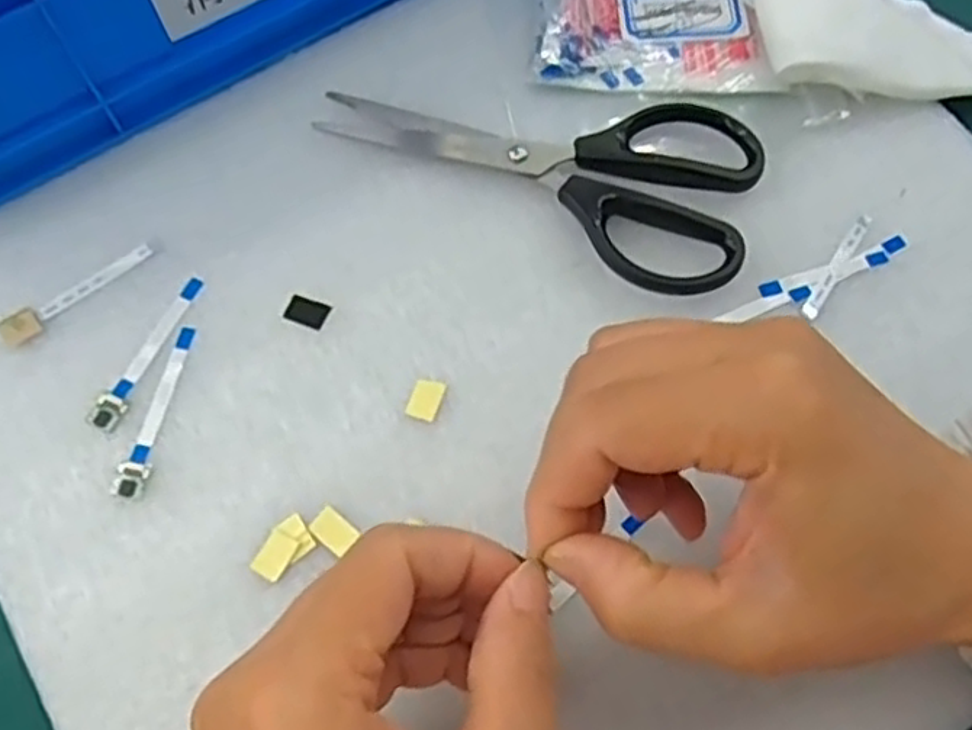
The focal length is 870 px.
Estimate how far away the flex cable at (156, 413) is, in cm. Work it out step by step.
Edge pixels: (196, 331), (122, 496)
Real size parallel to the image plane ~ 6.0 cm
Size in pixels = sqrt((196 - 122)**2 + (496 - 331)**2) = 181 px
Distance from the camera = focal length * real size / size in pixels = 870 * 6.0 / 181 = 28.8 cm
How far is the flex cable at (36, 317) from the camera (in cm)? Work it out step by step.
Edge pixels: (0, 337), (155, 254)
Real size parallel to the image plane ~ 6.1 cm
Size in pixels = sqrt((155 - 0)**2 + (337 - 254)**2) = 176 px
Distance from the camera = focal length * real size / size in pixels = 870 * 6.1 / 176 = 30.2 cm
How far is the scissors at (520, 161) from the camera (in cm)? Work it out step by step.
Edge pixels: (327, 94), (751, 187)
Real size parallel to the image plane ~ 16.3 cm
Size in pixels = sqrt((751 - 327)**2 + (187 - 94)**2) = 434 px
Distance from the camera = focal length * real size / size in pixels = 870 * 16.3 / 434 = 32.7 cm
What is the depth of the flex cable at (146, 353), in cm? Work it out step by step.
Edge pixels: (193, 276), (97, 427)
Real size parallel to the image plane ~ 6.1 cm
Size in pixels = sqrt((193 - 97)**2 + (427 - 276)**2) = 179 px
Distance from the camera = focal length * real size / size in pixels = 870 * 6.1 / 179 = 29.6 cm
